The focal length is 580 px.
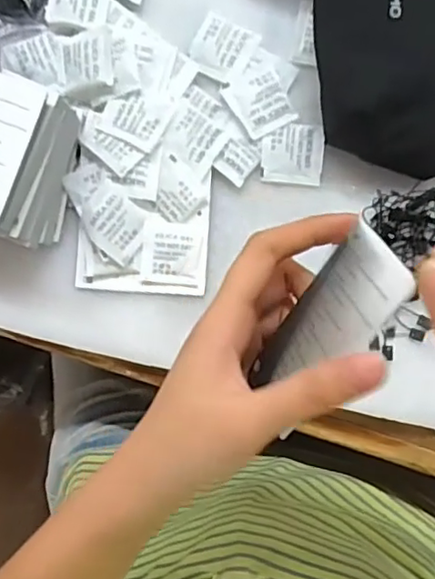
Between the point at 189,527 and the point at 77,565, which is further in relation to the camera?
the point at 189,527

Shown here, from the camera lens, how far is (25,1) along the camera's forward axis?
45.0 centimetres

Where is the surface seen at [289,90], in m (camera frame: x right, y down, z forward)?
(0.052, -0.131, 0.420)

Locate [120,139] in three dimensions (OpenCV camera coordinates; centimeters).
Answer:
(-6.2, -9.6, 42.5)

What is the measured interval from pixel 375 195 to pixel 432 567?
26.7cm

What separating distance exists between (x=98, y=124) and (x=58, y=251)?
8.9cm

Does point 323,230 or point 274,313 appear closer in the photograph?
point 323,230

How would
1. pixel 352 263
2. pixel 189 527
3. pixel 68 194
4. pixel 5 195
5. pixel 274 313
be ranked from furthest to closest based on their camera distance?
pixel 68 194, pixel 5 195, pixel 189 527, pixel 274 313, pixel 352 263

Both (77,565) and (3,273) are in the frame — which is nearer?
(77,565)

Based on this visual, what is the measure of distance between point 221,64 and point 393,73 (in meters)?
0.126

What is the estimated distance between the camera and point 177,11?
1.462 feet

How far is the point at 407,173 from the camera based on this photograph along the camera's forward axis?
39.4 cm

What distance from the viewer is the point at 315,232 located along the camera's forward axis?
0.254 metres

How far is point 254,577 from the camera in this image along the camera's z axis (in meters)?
0.301

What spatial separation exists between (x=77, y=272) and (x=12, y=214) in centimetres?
5.6

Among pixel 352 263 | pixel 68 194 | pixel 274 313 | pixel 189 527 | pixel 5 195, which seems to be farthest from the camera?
pixel 68 194

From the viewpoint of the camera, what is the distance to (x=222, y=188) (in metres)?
0.421

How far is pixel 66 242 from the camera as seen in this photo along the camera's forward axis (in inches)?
17.05

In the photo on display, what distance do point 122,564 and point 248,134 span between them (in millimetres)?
288

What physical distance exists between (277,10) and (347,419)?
285 mm

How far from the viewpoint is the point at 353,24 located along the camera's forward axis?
0.391 m

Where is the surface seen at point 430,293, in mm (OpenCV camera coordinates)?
(78, 2, 205)

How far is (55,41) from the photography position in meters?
0.450
